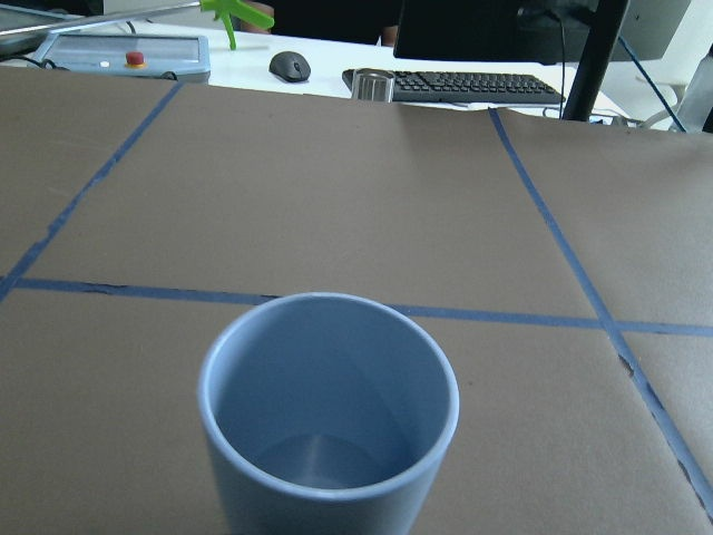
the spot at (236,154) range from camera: 509 mm.
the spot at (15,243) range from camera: 362 mm.
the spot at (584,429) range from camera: 281 mm.
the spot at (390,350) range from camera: 188 mm.
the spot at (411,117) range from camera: 636 mm.
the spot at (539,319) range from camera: 354 mm.
